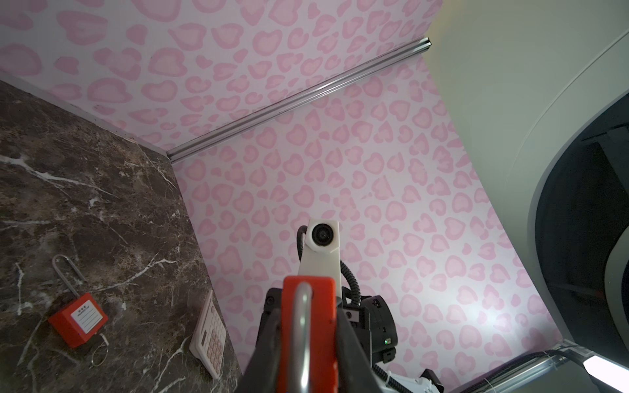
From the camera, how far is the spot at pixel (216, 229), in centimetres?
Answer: 74.1
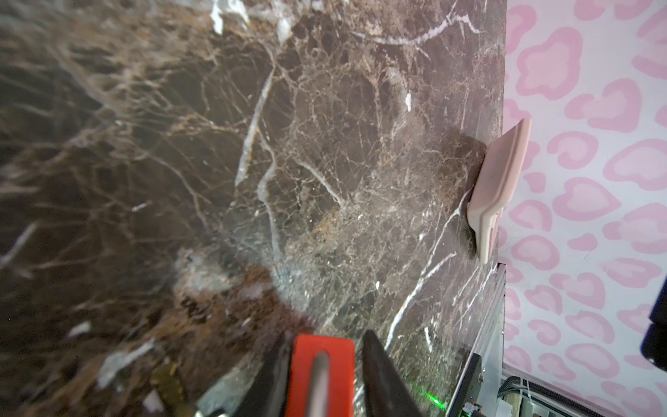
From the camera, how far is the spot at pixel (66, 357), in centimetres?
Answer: 6.0
